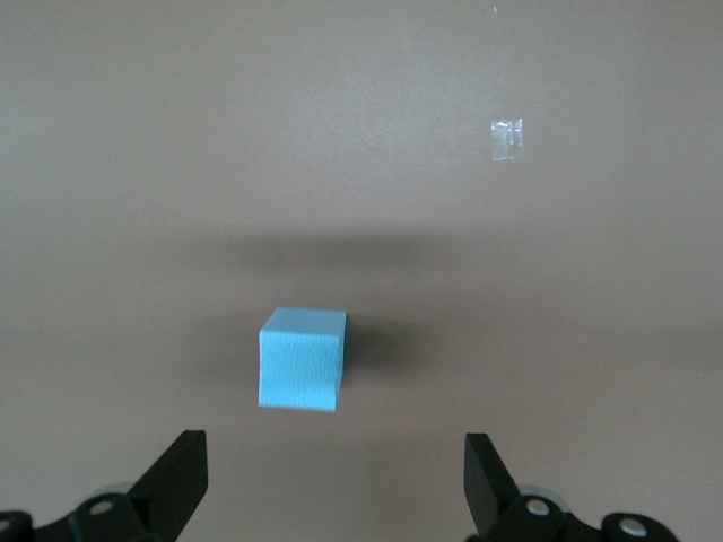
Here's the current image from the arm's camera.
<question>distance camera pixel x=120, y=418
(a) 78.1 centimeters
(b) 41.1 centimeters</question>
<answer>(b)</answer>
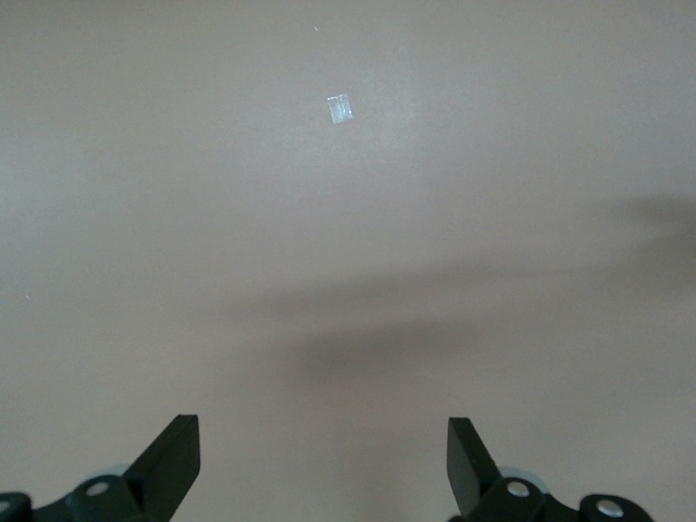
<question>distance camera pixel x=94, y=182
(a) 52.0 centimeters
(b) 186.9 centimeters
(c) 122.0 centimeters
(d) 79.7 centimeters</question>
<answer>(a)</answer>
